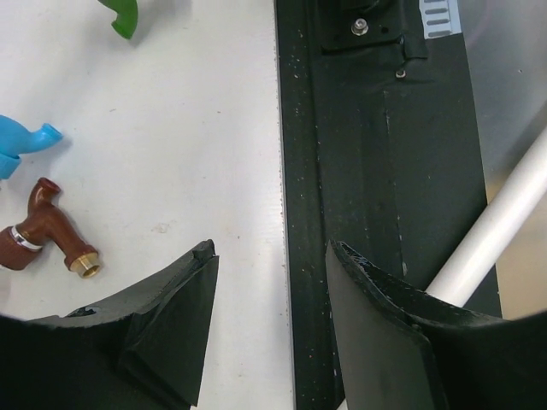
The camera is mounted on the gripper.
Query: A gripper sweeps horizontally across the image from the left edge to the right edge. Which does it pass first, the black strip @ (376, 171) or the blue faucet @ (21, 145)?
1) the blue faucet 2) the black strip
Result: 1) the blue faucet
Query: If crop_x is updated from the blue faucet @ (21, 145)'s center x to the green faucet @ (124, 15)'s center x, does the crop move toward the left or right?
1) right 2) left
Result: 1) right
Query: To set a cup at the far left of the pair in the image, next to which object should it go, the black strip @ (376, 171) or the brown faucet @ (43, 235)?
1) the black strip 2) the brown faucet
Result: 2) the brown faucet
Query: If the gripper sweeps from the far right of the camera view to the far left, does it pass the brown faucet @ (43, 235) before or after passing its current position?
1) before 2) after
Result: 2) after
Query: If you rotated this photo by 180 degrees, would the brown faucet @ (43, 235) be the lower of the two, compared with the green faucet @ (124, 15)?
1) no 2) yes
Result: 1) no
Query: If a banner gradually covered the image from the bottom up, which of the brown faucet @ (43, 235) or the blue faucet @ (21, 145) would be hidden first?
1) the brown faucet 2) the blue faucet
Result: 1) the brown faucet
